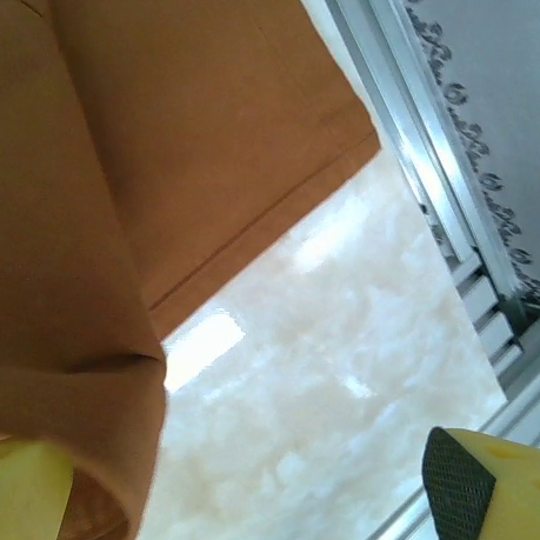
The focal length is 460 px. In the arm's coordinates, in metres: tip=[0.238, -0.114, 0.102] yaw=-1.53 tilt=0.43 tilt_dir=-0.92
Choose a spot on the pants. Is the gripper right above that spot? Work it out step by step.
Pants: pixel (13, 201)
Where the gripper would land: (161, 316)
Error right in the picture ≈ -0.047 m
Error up in the picture ≈ 0.047 m
Picture right, in the arm's axes = (cos(yaw), sin(yaw)) = (cos(-1.53), sin(-1.53)) = (0.041, -0.999)
Picture up, in the arm's axes = (-sin(yaw), cos(yaw)) = (0.999, 0.041)
Move = error right × picture right + error up × picture up = -0.047 × (0.041, -0.999) + 0.047 × (0.999, 0.041) = (0.045, 0.049) m
New position = tip + move = (0.238, -0.114) + (0.045, 0.049) = (0.283, -0.065) m
Length of the move = √(0.045² + 0.049²) = 0.067 m
Lined up (within 0.02 m)? 0.067 ≥ 0.02, so no
